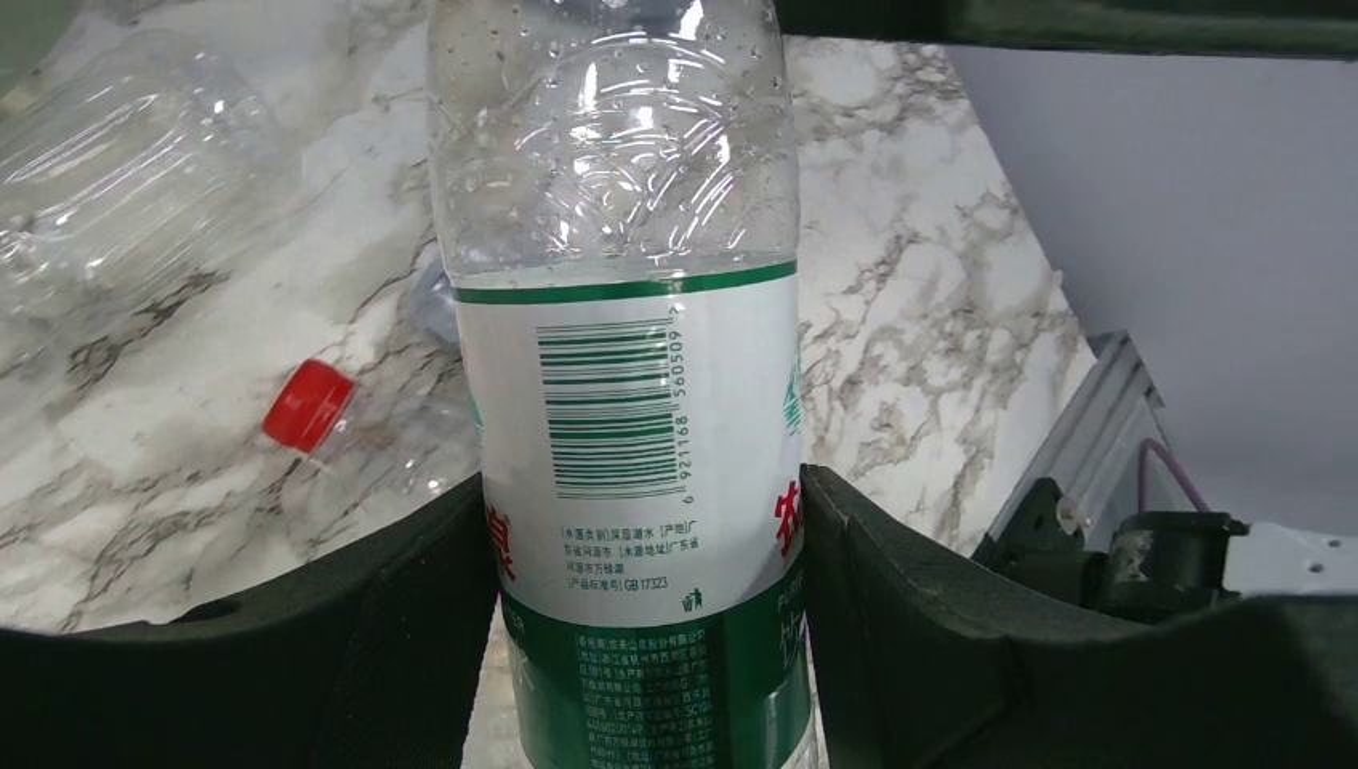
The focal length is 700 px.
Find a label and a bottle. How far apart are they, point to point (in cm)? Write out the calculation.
Label: pixel (634, 375), depth ≈ 10.1 cm
Bottle: pixel (615, 152), depth ≈ 9.9 cm
Difference across the image ≈ 3.2 cm
Depth difference = 10.1 - 9.9 = 0.2 cm
Straight-line distance = √(difference across the image² + depth difference²) = √(3.2² + 0.2²) = 3.2 cm
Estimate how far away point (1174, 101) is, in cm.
53.6
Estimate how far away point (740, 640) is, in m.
0.116
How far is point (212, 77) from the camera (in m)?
0.273
